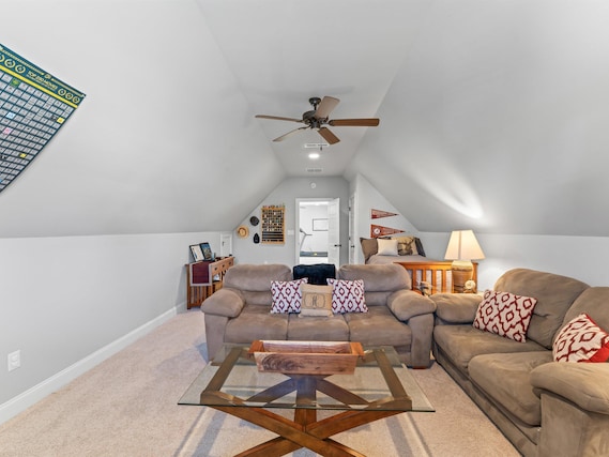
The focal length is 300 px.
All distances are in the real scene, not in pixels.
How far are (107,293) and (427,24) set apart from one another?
3.63 m

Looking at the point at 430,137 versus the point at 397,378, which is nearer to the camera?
the point at 397,378

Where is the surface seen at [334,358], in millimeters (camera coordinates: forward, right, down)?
(1933, 189, 828)

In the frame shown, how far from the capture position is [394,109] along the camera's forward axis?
3.25m

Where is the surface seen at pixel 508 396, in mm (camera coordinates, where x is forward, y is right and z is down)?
(1791, 1197, 985)

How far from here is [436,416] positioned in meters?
2.13

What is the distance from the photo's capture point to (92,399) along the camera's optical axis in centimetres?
229

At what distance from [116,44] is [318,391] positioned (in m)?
2.27

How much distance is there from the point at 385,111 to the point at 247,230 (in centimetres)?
465

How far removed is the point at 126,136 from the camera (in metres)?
2.26

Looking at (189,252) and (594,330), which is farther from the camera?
(189,252)

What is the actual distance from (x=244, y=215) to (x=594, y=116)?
6169 millimetres

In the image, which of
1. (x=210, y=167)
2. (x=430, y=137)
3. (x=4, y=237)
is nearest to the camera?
(x=4, y=237)

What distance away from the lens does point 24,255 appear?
2205 millimetres

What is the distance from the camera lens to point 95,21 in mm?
1527

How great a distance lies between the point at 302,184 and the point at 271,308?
4531 mm

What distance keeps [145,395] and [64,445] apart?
575 millimetres

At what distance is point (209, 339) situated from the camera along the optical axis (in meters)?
2.82

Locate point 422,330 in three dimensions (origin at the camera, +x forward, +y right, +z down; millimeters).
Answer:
(2777, 1073, 929)

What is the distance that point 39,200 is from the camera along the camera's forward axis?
2055 millimetres

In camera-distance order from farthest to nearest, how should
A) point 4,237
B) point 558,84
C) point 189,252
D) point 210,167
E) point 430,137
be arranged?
point 189,252 > point 210,167 > point 430,137 > point 4,237 > point 558,84

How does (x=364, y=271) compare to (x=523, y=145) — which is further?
(x=364, y=271)

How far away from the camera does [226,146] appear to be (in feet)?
12.1
